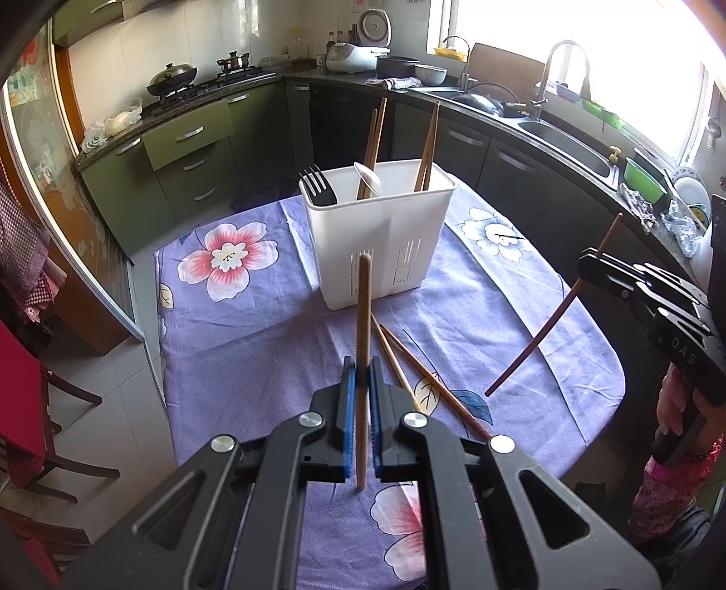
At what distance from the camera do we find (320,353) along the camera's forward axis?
31.5 centimetres

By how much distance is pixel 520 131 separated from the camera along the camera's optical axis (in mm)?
639

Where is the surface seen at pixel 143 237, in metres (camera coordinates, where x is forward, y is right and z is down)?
(1.320, -1.350, -0.375)

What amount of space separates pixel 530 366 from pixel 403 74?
128.7 centimetres

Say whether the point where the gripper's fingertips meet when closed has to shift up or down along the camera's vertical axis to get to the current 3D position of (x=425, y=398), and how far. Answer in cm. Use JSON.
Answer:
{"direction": "down", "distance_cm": 7.5}

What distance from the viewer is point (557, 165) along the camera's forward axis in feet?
1.820

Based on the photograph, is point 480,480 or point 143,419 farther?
point 143,419

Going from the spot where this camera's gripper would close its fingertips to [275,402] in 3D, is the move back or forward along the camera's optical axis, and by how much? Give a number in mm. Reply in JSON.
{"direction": "forward", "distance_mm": 146}

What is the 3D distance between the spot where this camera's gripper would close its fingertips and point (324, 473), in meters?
0.065

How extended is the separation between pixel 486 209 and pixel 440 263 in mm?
205

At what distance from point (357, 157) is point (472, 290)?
1.101 meters

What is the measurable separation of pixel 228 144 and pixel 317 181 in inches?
59.92

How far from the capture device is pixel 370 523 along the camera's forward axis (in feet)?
0.670

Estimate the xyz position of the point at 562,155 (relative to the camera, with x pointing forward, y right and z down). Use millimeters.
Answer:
(568, 584, -411)

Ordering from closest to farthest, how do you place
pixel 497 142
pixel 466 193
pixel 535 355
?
pixel 535 355 < pixel 466 193 < pixel 497 142

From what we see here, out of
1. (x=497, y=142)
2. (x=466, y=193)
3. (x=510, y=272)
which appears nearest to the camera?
(x=510, y=272)

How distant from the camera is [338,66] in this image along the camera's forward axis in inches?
42.47

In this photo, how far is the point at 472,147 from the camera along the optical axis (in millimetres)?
749

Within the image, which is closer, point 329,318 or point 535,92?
point 329,318

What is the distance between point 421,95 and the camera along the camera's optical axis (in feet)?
2.631

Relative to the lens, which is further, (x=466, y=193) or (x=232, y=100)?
(x=232, y=100)

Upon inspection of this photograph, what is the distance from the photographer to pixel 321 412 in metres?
0.089

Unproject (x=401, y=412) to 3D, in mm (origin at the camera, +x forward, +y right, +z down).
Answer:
(86, 14, 38)

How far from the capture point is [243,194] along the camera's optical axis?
167.3 centimetres

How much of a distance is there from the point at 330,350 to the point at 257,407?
4.18 inches

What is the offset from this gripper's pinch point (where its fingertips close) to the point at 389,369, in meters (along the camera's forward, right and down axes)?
(0.177, 0.033, 0.046)

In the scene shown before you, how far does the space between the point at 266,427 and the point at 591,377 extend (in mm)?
437
